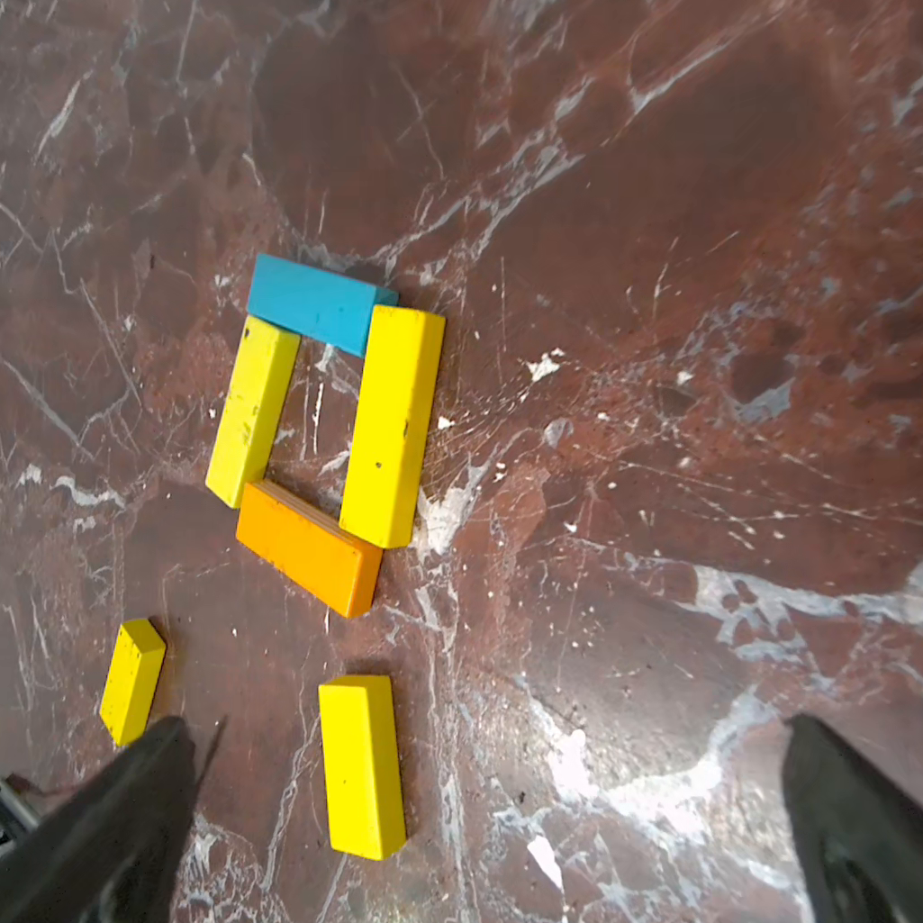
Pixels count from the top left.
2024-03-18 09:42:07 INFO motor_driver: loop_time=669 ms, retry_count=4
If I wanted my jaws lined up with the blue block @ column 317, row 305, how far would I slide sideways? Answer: 7.8 cm to the left
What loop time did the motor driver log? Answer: The logged loop time was 669 ms.
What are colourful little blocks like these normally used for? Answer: They are normally used as toys for stacking and building.
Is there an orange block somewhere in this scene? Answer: Yes, there is an orange block.
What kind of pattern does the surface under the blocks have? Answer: It has a marbled pattern of pale, irregular veins and patches over reddish brown.
